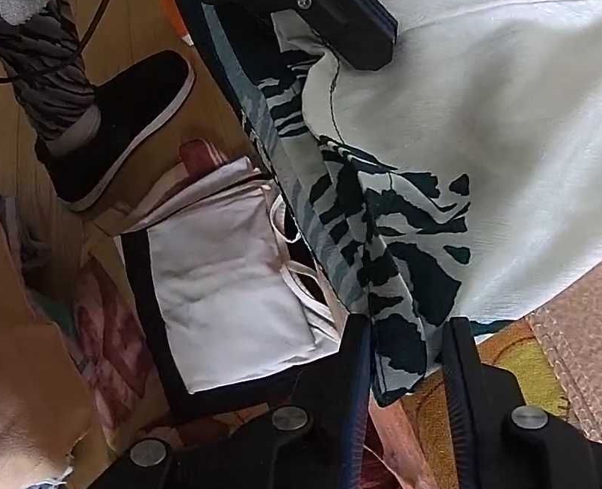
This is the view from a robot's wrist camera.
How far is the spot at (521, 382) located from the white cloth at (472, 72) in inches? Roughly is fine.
Approximately 4 inches
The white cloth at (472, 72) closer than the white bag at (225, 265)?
Yes
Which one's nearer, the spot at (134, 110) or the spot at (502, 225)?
The spot at (502, 225)
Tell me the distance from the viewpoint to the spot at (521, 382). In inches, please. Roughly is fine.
Approximately 5 inches
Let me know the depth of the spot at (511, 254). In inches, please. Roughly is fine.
Approximately 5 inches
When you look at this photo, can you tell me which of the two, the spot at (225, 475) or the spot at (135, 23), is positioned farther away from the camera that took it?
The spot at (135, 23)
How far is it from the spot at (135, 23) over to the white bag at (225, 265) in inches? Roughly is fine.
Approximately 19 inches
